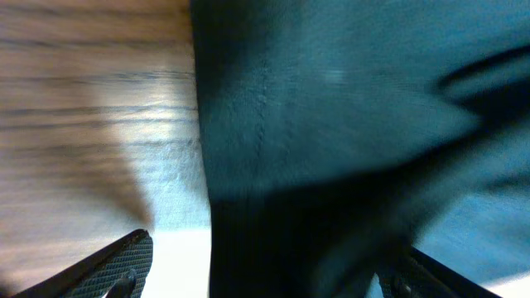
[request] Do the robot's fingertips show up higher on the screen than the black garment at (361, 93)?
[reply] no
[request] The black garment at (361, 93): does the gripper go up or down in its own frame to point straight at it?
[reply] up
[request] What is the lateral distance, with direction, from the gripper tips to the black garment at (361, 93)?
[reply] 1.2 in right
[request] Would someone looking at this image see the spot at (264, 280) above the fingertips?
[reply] no
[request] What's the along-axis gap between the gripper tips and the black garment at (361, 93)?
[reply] 0.6 in
